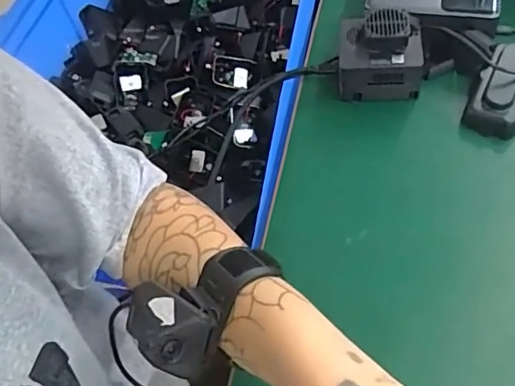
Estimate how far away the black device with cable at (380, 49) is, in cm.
49.8
